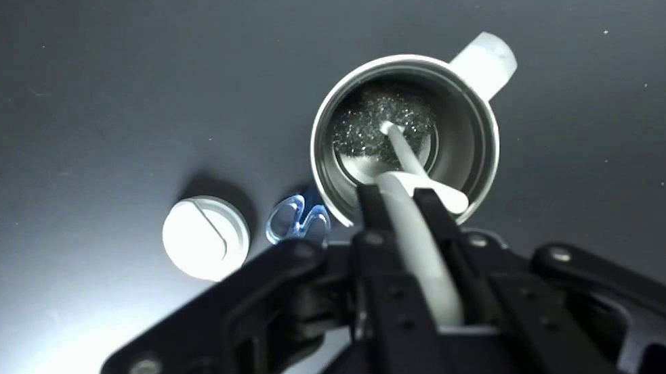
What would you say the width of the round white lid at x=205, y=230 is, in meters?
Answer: Around 0.086 m.
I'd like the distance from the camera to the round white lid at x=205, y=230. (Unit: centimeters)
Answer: Around 48.8 cm.
